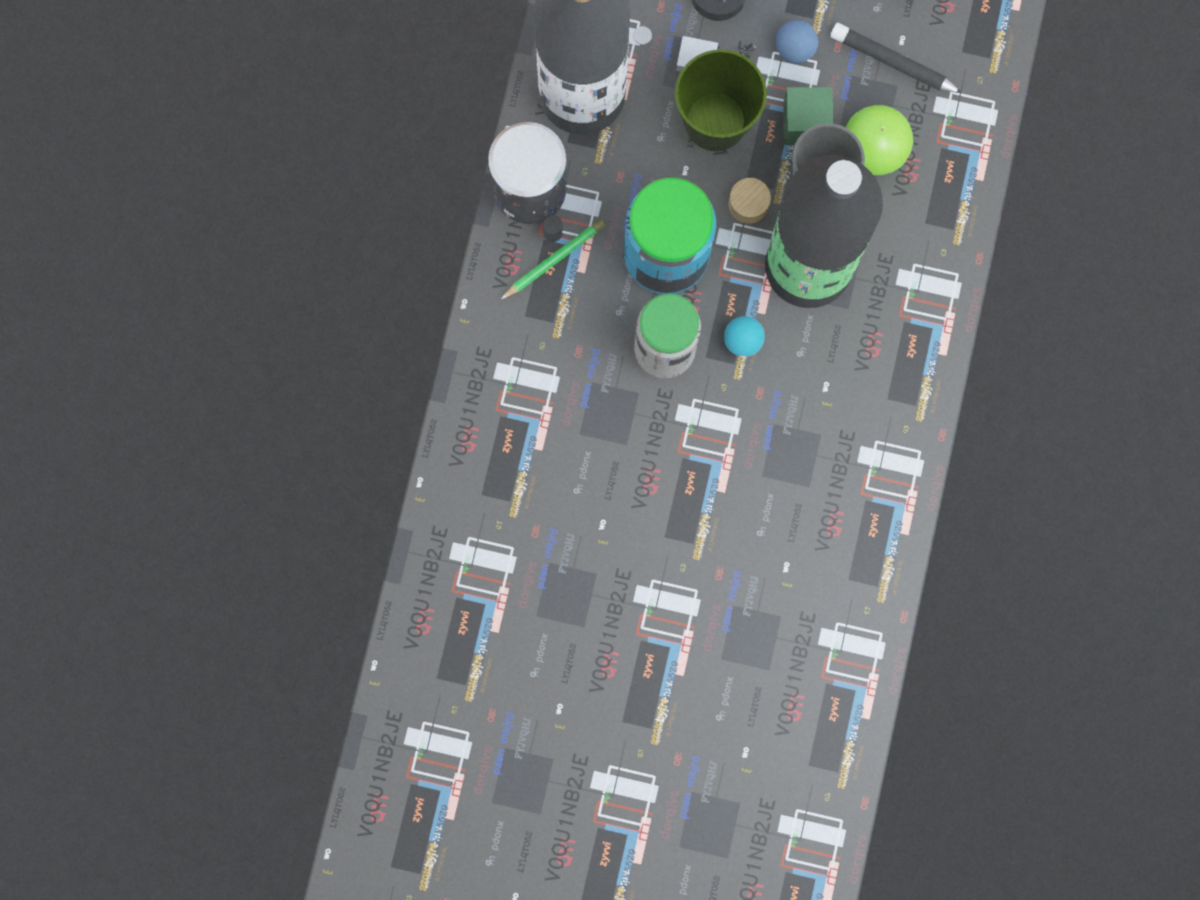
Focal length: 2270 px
what depth is the marker seen at (893, 59) at
Roughly is fine.

2.3 m

I want to know how far the coin seen at (642, 35) is from the camera. Roughly is fine.

2.3 m

Estimate the distance from the camera to the ball seen at (744, 336). Roughly is fine.

2.2 m

